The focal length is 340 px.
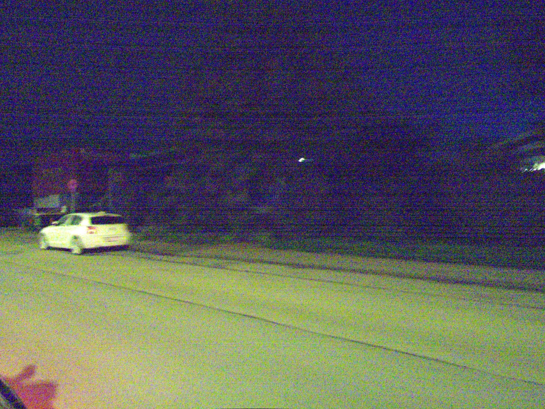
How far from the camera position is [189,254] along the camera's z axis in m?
10.9

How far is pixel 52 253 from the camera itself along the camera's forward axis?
40.7 ft

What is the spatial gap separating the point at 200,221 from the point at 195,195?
1.34 meters

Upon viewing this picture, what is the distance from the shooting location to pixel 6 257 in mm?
11203

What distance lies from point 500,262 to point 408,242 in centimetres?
210

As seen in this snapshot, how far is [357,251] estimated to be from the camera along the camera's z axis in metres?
9.56

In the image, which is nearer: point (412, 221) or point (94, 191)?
point (412, 221)

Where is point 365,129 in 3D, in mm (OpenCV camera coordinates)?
(3672, -2888, 13658)

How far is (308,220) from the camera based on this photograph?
11209 millimetres

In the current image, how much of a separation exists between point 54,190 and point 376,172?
31.2 m

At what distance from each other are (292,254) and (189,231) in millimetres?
7116

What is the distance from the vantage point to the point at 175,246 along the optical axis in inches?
536

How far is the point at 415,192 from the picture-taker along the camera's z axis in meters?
15.2

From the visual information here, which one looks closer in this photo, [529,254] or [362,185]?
[529,254]

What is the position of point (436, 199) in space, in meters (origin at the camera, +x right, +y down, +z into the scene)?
(7.02, -0.21, 14.92)

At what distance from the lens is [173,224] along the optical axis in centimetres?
1672

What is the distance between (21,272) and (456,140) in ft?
70.7

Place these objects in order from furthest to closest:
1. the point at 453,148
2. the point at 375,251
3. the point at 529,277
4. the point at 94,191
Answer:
the point at 94,191 > the point at 453,148 > the point at 375,251 > the point at 529,277

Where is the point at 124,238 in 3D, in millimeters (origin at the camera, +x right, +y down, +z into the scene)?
(-5277, 1164, 11853)

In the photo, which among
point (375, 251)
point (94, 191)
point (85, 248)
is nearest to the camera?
point (375, 251)

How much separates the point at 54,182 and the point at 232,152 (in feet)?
98.3

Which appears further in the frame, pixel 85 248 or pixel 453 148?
pixel 453 148

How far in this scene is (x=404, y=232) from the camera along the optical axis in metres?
10.0
